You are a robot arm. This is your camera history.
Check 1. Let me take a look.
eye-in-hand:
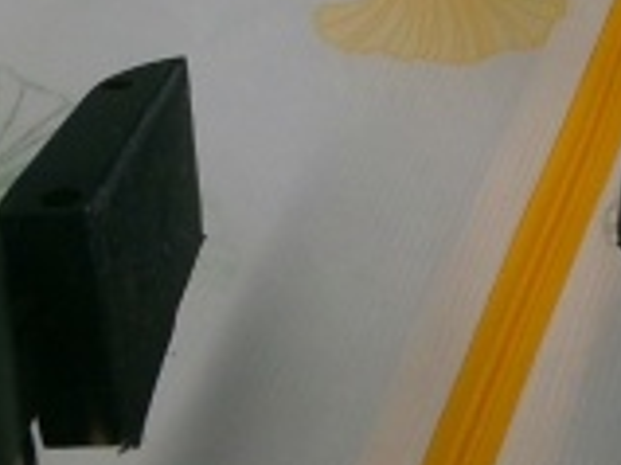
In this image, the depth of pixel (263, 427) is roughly 0.13m.
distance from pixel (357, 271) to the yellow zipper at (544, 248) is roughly 0.03m
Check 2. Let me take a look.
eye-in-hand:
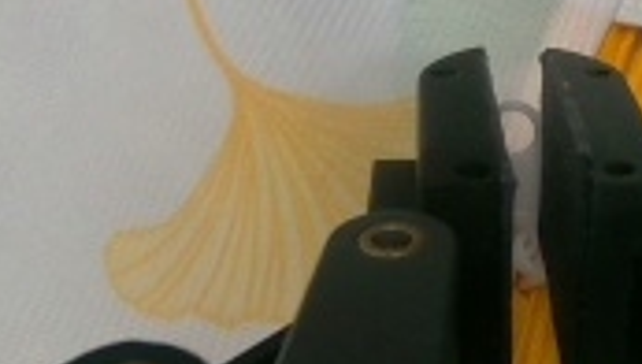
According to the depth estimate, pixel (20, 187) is 0.11m from the camera.
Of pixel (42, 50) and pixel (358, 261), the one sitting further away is pixel (42, 50).
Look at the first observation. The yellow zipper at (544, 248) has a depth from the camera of 0.14m.
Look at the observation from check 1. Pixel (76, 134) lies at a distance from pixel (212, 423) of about 0.06m.
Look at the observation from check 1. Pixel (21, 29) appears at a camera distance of 0.16m.
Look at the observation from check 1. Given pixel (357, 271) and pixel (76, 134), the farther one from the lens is pixel (357, 271).
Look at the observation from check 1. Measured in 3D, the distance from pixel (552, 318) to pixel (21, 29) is 0.11m.
